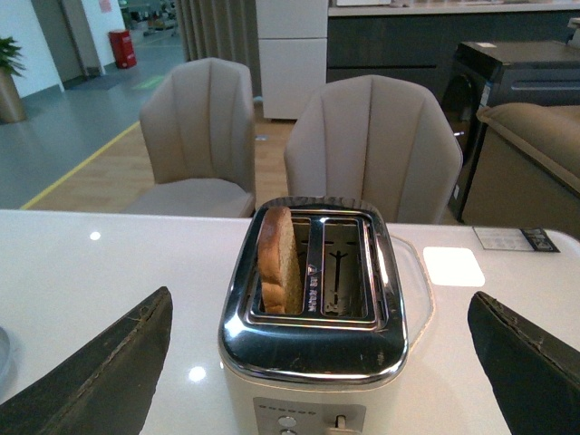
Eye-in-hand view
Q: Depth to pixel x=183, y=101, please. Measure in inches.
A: Approximately 54.7 in.
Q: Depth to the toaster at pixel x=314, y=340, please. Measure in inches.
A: Approximately 10.8 in.
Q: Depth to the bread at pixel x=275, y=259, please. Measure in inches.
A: Approximately 12.2 in.
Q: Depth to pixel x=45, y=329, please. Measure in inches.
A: Approximately 20.7 in.
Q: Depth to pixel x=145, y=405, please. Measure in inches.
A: Approximately 3.4 in.
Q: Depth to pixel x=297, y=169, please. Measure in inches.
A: Approximately 40.6 in.
